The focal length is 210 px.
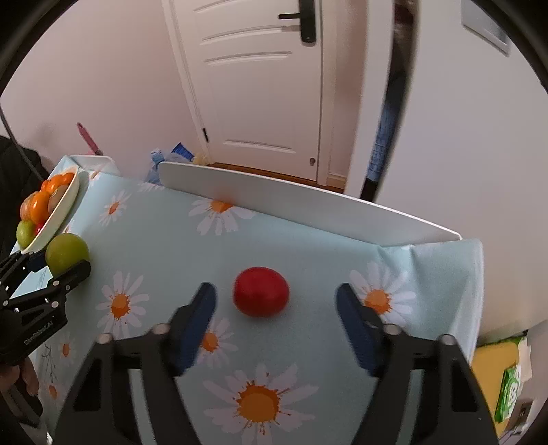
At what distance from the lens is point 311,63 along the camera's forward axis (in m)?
0.67

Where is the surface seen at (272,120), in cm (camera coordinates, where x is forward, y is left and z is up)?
(100.6, 1.2, 60.2)

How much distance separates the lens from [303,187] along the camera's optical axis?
0.13m

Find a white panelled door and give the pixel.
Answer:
(260, 89)

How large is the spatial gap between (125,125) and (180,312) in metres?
1.11

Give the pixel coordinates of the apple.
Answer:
(67, 252)

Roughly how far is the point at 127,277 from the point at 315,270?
157mm

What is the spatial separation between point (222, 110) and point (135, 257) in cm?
116.2

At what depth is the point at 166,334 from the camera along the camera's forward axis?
6.8 cm

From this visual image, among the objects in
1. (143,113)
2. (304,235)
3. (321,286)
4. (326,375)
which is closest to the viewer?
(326,375)

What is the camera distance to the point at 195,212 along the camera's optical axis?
17.9cm

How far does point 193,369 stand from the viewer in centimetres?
10.8

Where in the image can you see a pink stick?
(88,139)

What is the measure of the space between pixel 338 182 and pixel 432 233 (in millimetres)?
1139

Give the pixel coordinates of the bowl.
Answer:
[62, 212]

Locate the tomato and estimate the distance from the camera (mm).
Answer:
[260, 291], 114 mm

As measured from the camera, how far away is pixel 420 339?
0.06m

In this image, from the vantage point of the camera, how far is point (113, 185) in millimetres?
226

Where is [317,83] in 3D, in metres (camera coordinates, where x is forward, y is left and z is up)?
(0.747, -0.189, 0.666)

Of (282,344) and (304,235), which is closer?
(282,344)

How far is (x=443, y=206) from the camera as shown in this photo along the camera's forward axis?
6.62 inches

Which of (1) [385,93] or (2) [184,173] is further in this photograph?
(2) [184,173]
